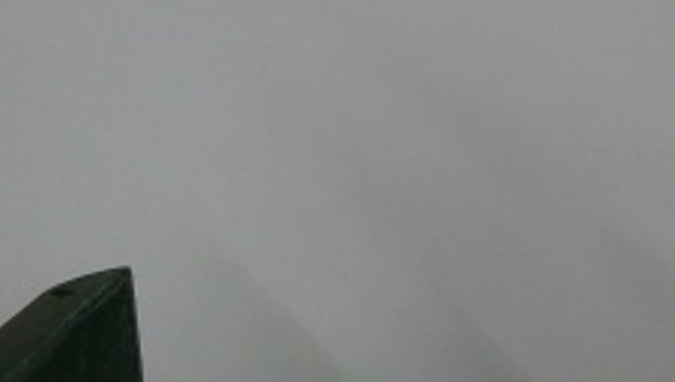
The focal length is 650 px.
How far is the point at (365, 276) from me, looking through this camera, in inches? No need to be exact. 5 in
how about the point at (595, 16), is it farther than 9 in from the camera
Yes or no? no
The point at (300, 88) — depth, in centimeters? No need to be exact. 16 cm
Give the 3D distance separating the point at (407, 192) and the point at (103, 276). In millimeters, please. 77 mm
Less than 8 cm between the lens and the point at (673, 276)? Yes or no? no
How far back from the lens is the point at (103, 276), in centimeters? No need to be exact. 9 cm
